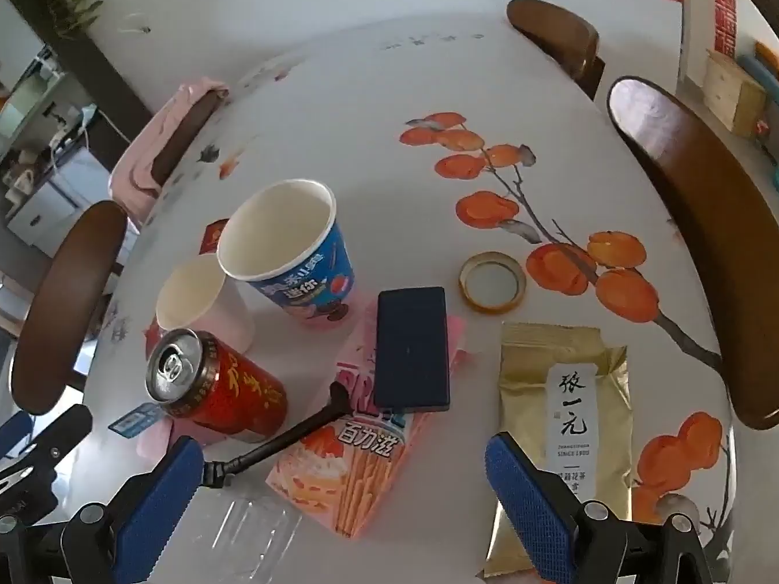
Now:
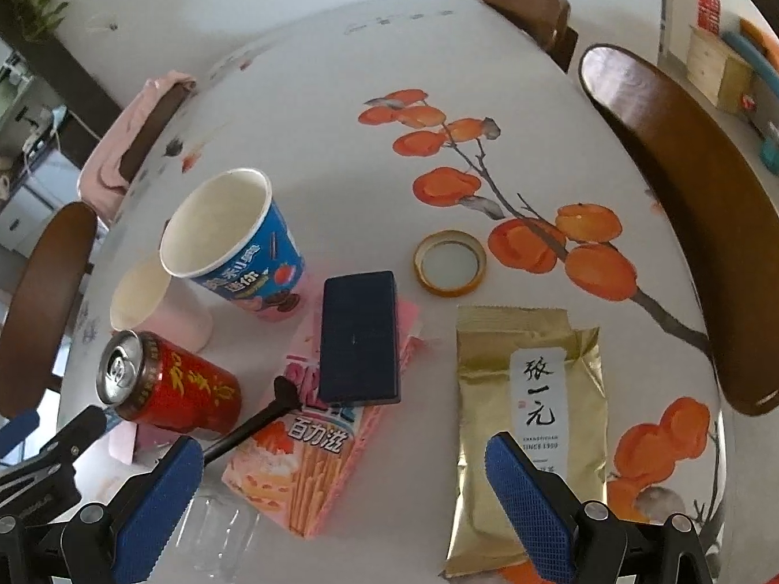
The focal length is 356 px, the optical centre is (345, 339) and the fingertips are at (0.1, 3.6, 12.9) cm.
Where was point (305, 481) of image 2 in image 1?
[354, 484]
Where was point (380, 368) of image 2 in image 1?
[432, 377]
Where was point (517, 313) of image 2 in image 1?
[555, 330]
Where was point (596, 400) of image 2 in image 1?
[623, 412]
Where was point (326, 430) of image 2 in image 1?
[377, 435]
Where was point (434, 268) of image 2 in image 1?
[477, 286]
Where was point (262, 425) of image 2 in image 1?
[312, 429]
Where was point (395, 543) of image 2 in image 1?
[437, 545]
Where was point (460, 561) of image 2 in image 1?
[498, 562]
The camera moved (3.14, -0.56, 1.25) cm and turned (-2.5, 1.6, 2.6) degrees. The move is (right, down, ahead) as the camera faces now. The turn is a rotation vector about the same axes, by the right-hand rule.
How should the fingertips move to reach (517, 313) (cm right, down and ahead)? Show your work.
In image 1: (555, 330)
Lens distortion: too large to triangulate
Estimated depth ≈ 20.9 cm
Right of the camera ≈ 11.0 cm
Down from the camera ≈ -1.7 cm
Offset = (right, down, depth) - fingertips = (11.0, -1.7, 20.9) - (0.1, 3.6, 12.9) = (10.9, -5.3, 8.0) cm
Would closing now pinch that exact spot? no
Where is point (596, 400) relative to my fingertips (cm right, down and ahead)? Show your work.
In image 1: (623, 412)
Lens distortion: too large to triangulate
Estimated depth ≈ 19.5 cm
Right of the camera ≈ 17.1 cm
Down from the camera ≈ 4.2 cm
Offset = (right, down, depth) - fingertips = (17.1, 4.2, 19.5) - (0.1, 3.6, 12.9) = (17.0, 0.6, 6.6) cm
Would closing now pinch that exact spot? no
